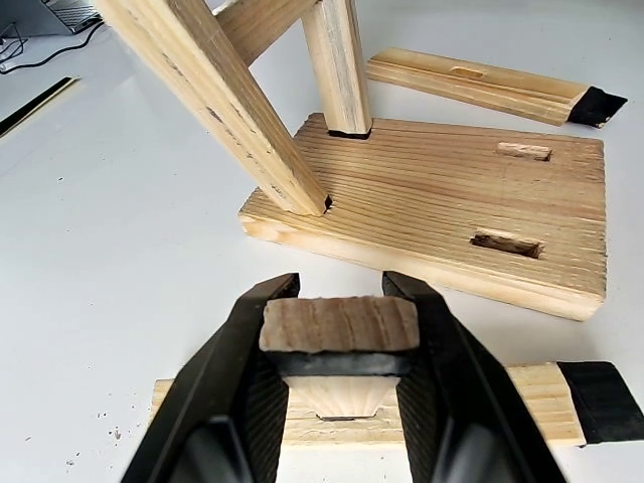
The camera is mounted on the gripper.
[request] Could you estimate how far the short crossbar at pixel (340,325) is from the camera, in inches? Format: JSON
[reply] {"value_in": 2.5}
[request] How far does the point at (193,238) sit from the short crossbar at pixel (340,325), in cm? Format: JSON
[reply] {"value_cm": 20.2}
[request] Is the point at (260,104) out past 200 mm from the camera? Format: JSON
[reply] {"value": false}
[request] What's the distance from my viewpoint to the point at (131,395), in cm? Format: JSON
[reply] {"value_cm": 17.5}
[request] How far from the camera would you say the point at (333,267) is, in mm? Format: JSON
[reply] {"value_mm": 199}
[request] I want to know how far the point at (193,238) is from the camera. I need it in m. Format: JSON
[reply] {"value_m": 0.232}
